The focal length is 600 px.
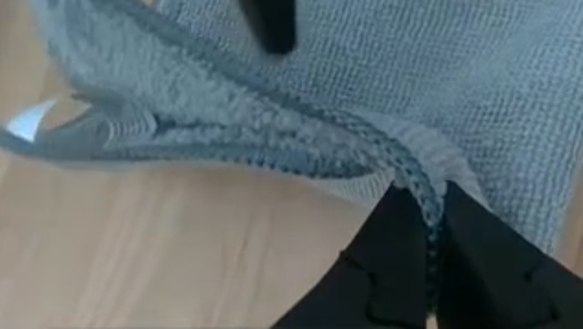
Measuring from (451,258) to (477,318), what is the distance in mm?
12

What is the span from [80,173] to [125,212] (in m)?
0.023

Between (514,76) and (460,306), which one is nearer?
(460,306)

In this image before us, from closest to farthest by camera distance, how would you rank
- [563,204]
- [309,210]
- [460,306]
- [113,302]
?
[460,306] → [563,204] → [309,210] → [113,302]

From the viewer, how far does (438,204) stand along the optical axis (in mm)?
93

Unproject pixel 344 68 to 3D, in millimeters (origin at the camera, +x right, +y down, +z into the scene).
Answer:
(16, -29, 178)

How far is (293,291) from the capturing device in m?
0.177

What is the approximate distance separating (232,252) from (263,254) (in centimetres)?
1.0

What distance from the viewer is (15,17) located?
23.3 cm

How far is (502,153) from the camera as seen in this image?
0.149 meters

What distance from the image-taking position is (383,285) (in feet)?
0.222

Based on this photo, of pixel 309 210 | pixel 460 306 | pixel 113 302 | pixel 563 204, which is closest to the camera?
pixel 460 306

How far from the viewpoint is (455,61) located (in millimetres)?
165

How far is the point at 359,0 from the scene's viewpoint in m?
0.180

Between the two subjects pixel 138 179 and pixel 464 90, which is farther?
pixel 138 179

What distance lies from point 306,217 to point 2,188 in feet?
0.374

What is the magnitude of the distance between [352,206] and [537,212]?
0.052 m

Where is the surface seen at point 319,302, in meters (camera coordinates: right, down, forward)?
(0.003, 0.015, 0.065)

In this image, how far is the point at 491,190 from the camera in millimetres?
148

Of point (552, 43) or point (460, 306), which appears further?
point (552, 43)

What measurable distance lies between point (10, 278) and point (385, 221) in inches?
6.71

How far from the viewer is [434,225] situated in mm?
87

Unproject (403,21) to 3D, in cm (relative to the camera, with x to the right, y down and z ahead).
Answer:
(3.4, -4.3, 17.3)
